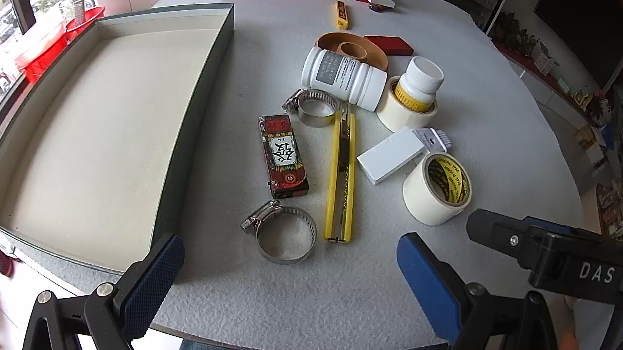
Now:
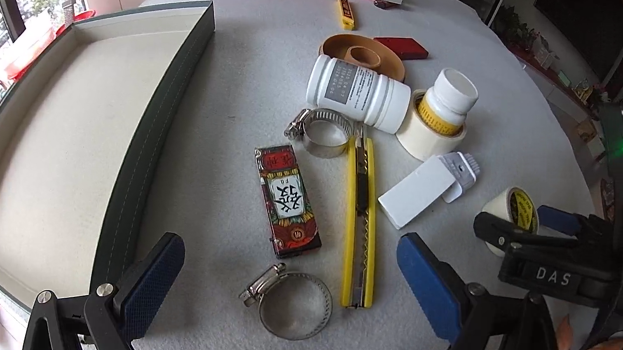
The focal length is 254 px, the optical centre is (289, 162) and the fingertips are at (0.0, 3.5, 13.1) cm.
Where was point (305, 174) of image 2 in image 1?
[298, 137]
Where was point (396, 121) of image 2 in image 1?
[374, 99]
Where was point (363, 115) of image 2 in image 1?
[347, 95]
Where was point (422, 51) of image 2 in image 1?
[408, 48]
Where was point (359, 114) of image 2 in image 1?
[344, 94]
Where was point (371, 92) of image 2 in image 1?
[353, 75]
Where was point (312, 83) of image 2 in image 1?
[306, 69]
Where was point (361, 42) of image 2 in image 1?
[351, 39]
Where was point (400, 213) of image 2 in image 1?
[375, 170]
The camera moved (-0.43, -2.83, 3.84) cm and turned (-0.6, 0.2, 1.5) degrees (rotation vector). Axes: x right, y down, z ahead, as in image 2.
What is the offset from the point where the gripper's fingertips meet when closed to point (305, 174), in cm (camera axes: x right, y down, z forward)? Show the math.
Same point in image 1: (298, 137)
Lens distortion: small
Without the rotation = (298, 137) rotated by (0.6, -0.2, -1.5) degrees = (296, 134)
Shift in y = 134 − 174 = -40 px
Pixels from centre = 134 − 162 = -28 px
Depth = (focal length × move down − pixels from centre × move ahead) / shift = (254 × (-2.83) − (-28) × 3.84) / (-40) = (-718.82 − (-107.52)) / (-40) = -611.3 / (-40) = 15.3 cm
Right of the camera = (x − centre x) × depth / focal length = (305 − 289) × 15.3 / 254 = 1.0 cm
Down from the camera = (y − centre y) × depth / focal length = (174 − 162) × 15.3 / 254 = 0.7 cm
From the fingertips = (right, down, depth) − fingertips = (1.0, 0.7, 15.3) − (0.0, 3.5, 13.1) = (1.0, -2.8, 2.2) cm
Between the fingers? no
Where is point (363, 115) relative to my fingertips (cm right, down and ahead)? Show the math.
Same point in image 1: (347, 95)
Lens distortion: too large to triangulate
Estimated depth ≈ 16.7 cm
Right of the camera ≈ 5.0 cm
Down from the camera ≈ -3.3 cm
From the fingertips = (right, down, depth) − fingertips = (5.0, -3.3, 16.7) − (0.0, 3.5, 13.1) = (5.0, -6.8, 3.6) cm
Between the fingers? no
